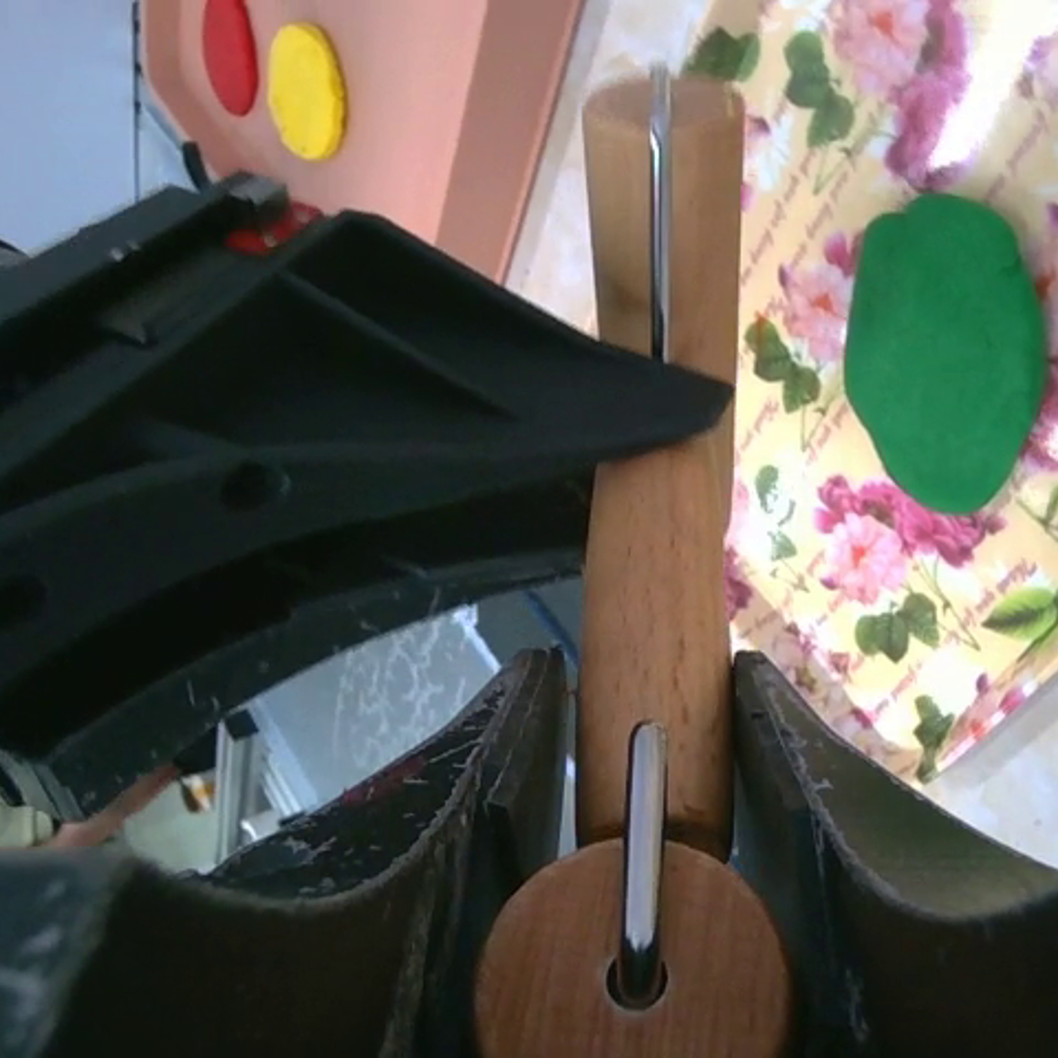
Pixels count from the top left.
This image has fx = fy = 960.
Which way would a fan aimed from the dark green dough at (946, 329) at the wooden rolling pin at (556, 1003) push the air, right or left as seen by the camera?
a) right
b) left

b) left

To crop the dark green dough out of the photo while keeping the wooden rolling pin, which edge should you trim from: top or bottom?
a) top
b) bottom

a) top

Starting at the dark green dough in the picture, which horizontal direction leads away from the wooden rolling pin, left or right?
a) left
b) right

b) right

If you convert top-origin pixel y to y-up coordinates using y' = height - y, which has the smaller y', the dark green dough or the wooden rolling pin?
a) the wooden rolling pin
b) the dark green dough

a) the wooden rolling pin

